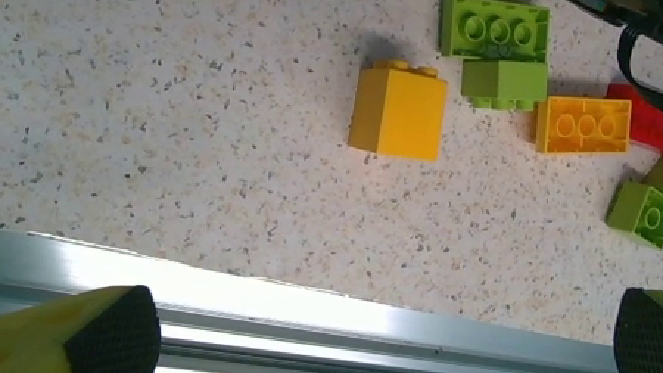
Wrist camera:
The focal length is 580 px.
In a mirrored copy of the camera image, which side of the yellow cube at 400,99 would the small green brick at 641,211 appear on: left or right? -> Left
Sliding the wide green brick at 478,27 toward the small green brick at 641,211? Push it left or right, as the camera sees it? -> Right
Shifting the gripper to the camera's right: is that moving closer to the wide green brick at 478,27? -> Yes
